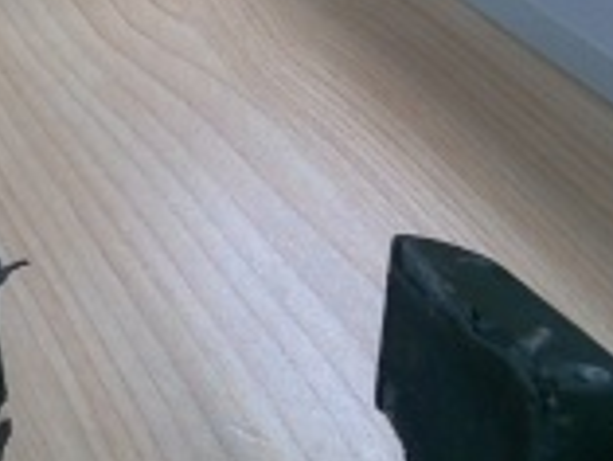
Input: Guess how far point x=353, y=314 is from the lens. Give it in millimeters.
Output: Roughly 194 millimeters from the viewpoint.
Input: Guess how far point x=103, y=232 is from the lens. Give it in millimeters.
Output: Roughly 205 millimeters from the viewpoint.
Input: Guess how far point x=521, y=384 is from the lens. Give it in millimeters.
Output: Roughly 78 millimeters from the viewpoint.
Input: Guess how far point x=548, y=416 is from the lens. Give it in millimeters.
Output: Roughly 76 millimeters from the viewpoint.
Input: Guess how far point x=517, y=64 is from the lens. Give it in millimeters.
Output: Roughly 230 millimeters from the viewpoint.
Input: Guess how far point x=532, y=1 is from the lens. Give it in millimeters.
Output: Roughly 226 millimeters from the viewpoint.
